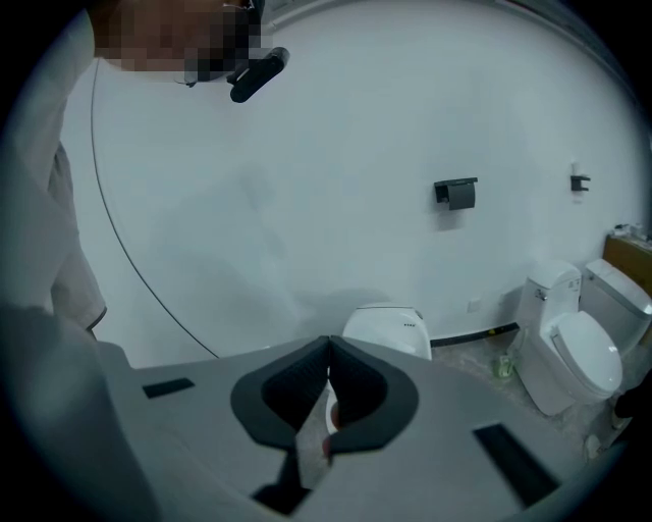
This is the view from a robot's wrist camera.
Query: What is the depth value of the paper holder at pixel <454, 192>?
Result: Roughly 511mm from the viewpoint.
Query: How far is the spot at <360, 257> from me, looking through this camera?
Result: Looks like 841mm.
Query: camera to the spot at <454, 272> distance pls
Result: 717mm.
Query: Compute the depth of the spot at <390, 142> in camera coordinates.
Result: 578mm from the camera.
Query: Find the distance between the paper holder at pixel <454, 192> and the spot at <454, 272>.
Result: It comes to 441mm.
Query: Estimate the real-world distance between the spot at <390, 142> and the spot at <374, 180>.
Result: approx 201mm
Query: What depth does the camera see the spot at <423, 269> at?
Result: I'd say 765mm.
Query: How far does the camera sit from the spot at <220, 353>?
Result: 557mm.
